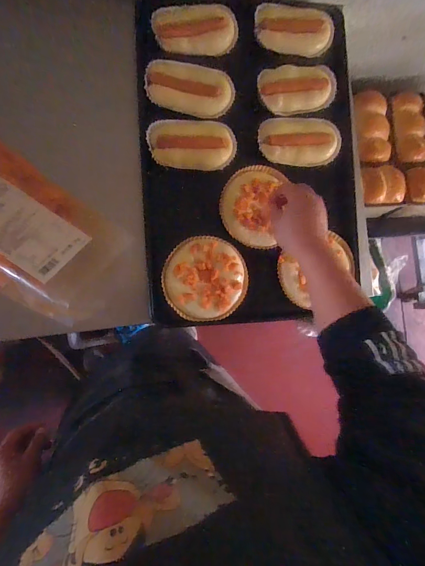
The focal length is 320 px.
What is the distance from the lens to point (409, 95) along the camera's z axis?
3.105 ft

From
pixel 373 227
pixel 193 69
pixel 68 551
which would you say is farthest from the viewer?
pixel 373 227

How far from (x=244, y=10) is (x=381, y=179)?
1.656ft

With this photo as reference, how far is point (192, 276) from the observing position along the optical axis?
555mm

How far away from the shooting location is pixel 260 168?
1.964ft

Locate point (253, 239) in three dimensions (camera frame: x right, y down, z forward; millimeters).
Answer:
(74, -79, 588)

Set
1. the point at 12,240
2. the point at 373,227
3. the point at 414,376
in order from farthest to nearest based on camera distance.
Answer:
the point at 373,227
the point at 12,240
the point at 414,376

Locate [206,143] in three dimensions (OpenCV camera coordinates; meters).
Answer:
(-0.012, -0.247, 0.574)

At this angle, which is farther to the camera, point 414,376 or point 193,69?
point 193,69

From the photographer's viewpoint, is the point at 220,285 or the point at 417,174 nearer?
the point at 220,285

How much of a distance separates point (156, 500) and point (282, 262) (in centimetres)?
45.2

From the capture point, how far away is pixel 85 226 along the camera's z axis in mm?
581

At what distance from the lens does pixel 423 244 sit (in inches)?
63.43

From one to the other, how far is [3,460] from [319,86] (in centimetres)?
83.0

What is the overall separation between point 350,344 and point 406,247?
4.954ft

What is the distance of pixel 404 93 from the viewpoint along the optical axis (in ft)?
3.098

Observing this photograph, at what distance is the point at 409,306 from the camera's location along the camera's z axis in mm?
1646

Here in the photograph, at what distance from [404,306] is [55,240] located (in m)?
1.738

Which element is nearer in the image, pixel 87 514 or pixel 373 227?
pixel 87 514

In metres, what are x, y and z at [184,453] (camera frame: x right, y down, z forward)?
(-0.024, 0.146, 0.268)

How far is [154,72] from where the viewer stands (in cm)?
55.0

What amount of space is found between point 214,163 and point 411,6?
61.9 centimetres

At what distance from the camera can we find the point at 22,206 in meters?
0.483
